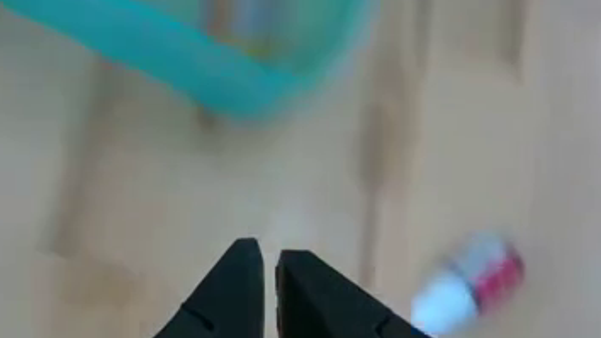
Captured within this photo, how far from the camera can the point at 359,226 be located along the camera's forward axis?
0.215 metres

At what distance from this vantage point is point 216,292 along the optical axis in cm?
7.9

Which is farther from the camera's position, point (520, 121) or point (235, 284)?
point (520, 121)

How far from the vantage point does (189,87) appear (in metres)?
0.201

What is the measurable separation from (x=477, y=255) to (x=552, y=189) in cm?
4.6

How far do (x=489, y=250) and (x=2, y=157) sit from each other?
18.8cm

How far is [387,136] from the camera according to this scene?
0.227 m

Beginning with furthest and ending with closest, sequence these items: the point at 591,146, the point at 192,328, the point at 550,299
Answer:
the point at 591,146 > the point at 550,299 > the point at 192,328

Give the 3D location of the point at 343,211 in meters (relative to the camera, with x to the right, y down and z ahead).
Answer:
(0.016, 0.016, 0.215)

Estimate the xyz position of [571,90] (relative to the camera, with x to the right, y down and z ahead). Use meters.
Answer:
(0.114, -0.033, 0.252)

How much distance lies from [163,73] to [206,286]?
13.4 cm

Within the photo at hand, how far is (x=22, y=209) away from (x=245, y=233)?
8.1 centimetres

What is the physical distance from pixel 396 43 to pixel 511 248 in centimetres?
9.5

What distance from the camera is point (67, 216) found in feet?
0.623

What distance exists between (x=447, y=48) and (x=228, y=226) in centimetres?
12.1

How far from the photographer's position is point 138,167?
200 millimetres

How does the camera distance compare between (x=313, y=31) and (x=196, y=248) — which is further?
(x=313, y=31)

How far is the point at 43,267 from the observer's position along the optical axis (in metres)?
0.184

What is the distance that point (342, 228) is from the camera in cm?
21.4

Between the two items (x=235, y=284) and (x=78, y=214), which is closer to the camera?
(x=235, y=284)

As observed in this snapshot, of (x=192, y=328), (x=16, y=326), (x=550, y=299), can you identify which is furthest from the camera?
(x=550, y=299)

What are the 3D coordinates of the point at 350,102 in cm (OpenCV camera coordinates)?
(1.9, -2.7, 22.6)

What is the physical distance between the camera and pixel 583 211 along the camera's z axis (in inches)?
9.41
